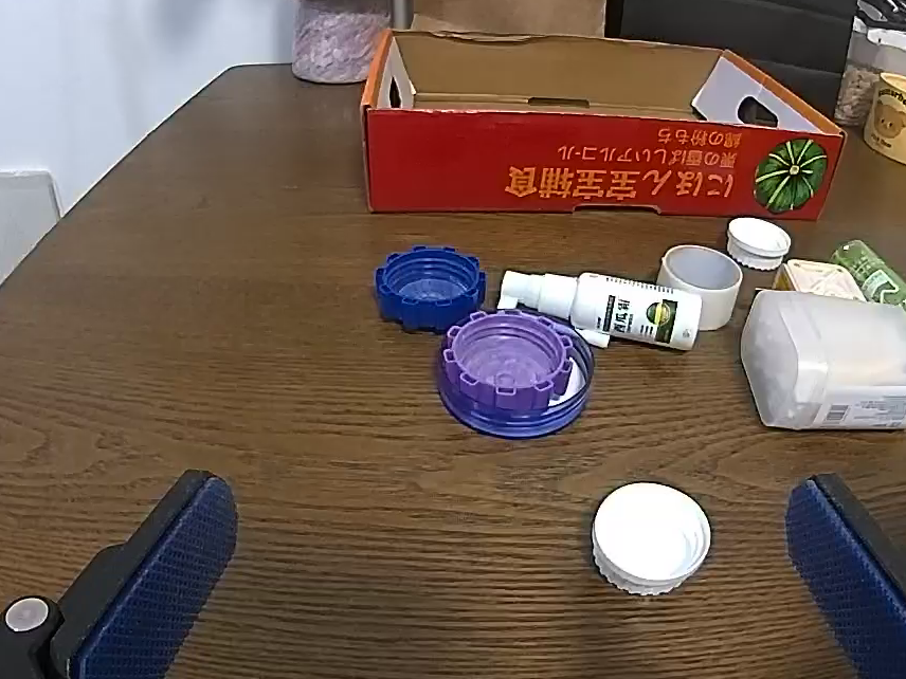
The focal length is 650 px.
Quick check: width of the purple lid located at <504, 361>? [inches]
I'd estimate 2.1 inches.
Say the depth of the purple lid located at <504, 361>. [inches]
Somewhere near 10.6 inches.
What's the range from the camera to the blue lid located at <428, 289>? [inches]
12.5 inches from the camera.
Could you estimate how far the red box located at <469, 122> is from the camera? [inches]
Maybe 14.6 inches.
